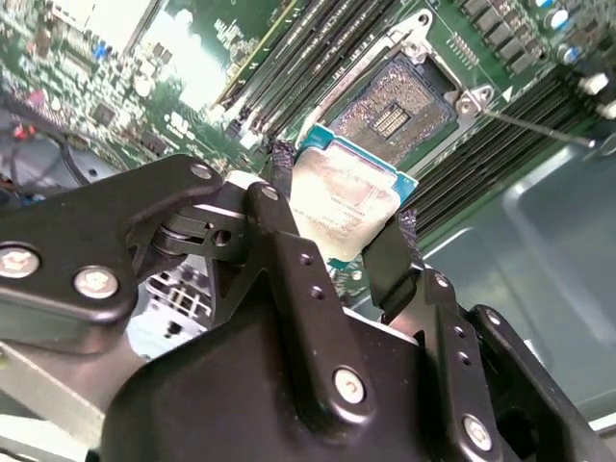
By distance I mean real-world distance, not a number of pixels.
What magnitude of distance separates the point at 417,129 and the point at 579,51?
90 millimetres

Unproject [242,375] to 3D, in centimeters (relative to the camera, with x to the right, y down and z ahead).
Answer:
(-1.0, 2.4, 6.2)

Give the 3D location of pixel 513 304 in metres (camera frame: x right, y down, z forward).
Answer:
(0.110, 0.040, 0.201)

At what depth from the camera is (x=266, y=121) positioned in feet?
0.742

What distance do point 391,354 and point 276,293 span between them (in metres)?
0.029

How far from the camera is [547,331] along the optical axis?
17.9cm

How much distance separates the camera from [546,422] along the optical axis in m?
0.085

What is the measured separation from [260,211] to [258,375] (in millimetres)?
47

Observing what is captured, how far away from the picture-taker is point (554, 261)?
0.647ft

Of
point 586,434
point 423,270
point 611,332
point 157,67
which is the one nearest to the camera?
point 586,434

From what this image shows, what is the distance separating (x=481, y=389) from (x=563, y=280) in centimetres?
14.2

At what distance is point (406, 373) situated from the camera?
0.081 meters

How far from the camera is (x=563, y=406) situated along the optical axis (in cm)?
8.8

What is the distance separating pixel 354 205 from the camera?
0.474 ft

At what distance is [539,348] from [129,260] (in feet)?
0.606

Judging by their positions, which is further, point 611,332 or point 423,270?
point 611,332

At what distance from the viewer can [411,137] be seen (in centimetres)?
22.9

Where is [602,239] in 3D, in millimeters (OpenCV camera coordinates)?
(145, 5, 186)

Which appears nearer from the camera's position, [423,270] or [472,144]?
[423,270]

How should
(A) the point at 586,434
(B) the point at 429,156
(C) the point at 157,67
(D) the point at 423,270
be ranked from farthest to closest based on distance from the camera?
(B) the point at 429,156 > (C) the point at 157,67 > (D) the point at 423,270 > (A) the point at 586,434

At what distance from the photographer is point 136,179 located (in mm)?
88

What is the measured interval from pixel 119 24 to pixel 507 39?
20.1cm
